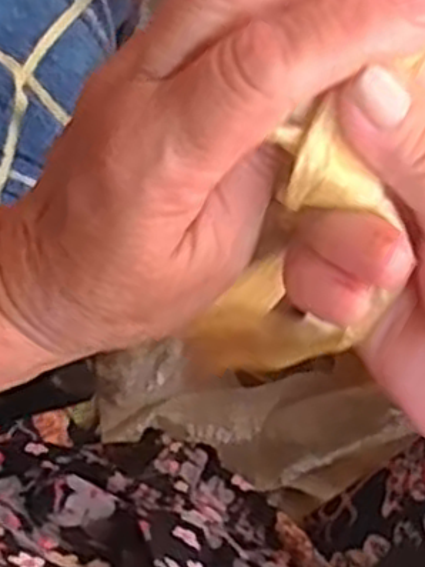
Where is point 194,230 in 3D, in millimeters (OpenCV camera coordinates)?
(-4, -13, 230)

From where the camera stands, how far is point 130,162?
0.210 metres

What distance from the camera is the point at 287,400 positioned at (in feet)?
1.725

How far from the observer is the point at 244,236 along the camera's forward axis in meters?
0.236

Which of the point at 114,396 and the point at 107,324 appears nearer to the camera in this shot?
the point at 107,324

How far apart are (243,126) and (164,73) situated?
0.084ft

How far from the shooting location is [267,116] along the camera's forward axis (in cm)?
19.9

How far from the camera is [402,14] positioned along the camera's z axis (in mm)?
190

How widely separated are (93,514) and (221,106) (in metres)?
0.161

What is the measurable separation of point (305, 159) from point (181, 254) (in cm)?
4.2

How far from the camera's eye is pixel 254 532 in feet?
1.389

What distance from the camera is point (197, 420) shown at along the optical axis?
0.519 m

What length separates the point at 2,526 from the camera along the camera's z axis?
27.9 cm

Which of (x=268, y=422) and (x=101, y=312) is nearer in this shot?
(x=101, y=312)

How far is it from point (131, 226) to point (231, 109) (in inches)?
1.62

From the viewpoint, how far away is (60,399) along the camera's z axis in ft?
1.115

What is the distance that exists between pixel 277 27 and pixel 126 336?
0.104 m

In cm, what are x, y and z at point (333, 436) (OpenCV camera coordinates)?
(6.9, 8.7, 53.1)

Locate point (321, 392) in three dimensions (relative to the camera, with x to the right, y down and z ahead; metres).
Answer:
(0.062, 0.061, 0.525)

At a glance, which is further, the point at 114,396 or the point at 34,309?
the point at 114,396

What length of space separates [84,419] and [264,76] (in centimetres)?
30.8
